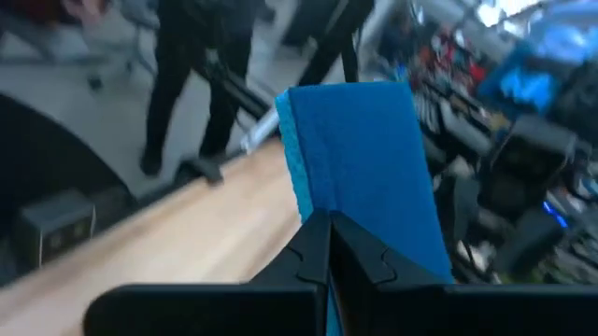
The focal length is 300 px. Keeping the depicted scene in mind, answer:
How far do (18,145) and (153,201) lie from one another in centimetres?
15.5

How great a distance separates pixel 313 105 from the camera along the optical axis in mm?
112

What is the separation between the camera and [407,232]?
4.68 inches

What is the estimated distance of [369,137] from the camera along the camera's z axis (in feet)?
0.40

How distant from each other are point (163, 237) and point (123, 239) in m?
0.04

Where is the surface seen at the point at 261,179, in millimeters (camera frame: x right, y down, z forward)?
(-62, 18, 496)

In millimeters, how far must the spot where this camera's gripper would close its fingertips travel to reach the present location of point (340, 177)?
16

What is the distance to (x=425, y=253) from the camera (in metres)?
0.12

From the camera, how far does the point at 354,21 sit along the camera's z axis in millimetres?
458

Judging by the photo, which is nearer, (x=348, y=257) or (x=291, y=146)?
(x=348, y=257)

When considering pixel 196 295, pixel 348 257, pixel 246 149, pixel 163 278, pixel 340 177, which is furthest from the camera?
pixel 246 149

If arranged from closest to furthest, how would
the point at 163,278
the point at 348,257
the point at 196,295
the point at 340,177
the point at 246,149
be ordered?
1. the point at 196,295
2. the point at 348,257
3. the point at 340,177
4. the point at 163,278
5. the point at 246,149

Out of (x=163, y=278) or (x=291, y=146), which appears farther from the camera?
(x=163, y=278)

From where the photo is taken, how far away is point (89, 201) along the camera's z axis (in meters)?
0.27

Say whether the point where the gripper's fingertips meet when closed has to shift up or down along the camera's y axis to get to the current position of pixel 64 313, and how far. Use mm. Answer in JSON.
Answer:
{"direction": "down", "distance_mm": 97}

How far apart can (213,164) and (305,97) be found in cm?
37.0

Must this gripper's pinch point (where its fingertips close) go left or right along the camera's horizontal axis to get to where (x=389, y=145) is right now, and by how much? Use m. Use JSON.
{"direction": "right", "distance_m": 0.026}

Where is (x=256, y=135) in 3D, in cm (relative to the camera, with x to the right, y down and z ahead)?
(-7.6, -5.9, 54.3)

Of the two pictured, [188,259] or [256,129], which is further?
[256,129]

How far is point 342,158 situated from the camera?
11.4cm

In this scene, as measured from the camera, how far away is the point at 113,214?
1.063 feet

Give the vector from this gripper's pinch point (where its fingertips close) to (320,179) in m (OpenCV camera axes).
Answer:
(-0.003, -0.015, 0.000)

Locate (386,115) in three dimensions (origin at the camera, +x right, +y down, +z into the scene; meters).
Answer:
(0.036, -0.022, 0.126)

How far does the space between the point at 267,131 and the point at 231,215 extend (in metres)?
0.20

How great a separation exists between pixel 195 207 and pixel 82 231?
13.4 centimetres

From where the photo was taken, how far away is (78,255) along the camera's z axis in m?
0.28
